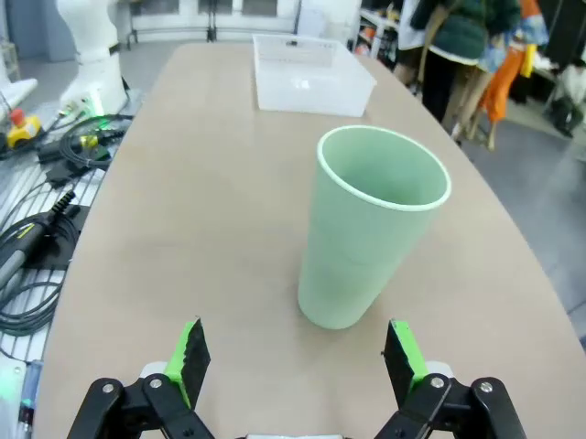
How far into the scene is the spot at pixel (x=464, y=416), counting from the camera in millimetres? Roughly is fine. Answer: 84
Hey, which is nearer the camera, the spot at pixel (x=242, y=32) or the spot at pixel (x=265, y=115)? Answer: spot at pixel (x=265, y=115)
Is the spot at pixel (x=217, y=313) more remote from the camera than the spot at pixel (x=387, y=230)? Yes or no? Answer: Yes
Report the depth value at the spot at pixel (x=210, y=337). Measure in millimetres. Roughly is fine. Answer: 269
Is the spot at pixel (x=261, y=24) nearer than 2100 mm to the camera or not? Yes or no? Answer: No
